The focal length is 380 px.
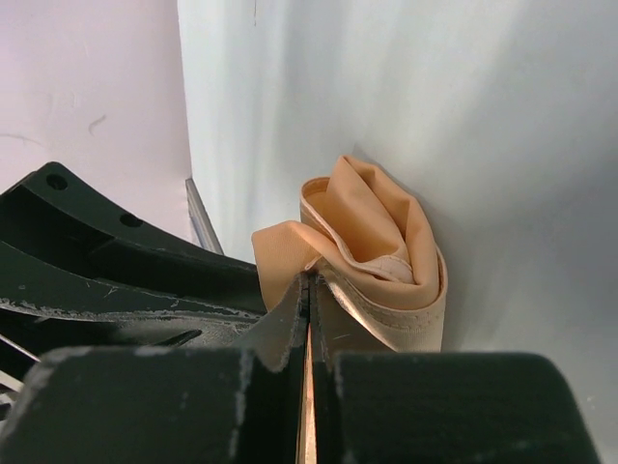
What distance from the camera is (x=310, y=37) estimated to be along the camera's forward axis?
0.597 ft

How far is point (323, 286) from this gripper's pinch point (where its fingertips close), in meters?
0.028

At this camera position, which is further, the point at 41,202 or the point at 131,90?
the point at 131,90

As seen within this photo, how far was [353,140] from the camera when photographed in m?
0.169

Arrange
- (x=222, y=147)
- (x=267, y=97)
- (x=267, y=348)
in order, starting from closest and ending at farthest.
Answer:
1. (x=267, y=348)
2. (x=267, y=97)
3. (x=222, y=147)

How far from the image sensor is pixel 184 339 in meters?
0.148

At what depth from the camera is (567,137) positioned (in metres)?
0.089

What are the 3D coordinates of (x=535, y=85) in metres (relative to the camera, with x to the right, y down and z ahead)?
(0.055, -0.037, 0.093)

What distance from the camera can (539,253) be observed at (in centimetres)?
10.2

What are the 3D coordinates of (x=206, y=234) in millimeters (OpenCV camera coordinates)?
(-162, -1, 569)

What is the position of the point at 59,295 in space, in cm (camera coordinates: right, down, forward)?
(-8.6, 2.0, 12.7)

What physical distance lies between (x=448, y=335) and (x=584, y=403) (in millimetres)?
48

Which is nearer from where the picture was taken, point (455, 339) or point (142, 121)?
point (455, 339)

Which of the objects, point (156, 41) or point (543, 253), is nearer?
point (543, 253)

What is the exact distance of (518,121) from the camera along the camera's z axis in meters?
0.099

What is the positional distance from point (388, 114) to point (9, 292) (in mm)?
144

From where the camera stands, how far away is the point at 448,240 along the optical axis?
5.15 inches

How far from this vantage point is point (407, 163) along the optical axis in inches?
5.56

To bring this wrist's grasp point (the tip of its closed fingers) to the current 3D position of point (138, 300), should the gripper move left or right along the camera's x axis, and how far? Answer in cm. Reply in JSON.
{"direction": "left", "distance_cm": 6.2}

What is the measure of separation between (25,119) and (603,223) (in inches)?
23.10

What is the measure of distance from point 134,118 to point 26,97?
0.121 m

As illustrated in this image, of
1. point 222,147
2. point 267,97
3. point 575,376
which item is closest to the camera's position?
point 575,376

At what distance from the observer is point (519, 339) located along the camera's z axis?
11.3 cm

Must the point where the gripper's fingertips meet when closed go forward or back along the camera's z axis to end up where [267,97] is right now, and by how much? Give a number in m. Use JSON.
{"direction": "forward", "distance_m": 0.097}

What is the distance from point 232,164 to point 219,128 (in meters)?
0.048

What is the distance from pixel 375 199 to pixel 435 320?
5.1 centimetres

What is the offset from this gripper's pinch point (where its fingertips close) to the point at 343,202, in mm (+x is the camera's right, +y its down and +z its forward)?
(13, -30, 2)
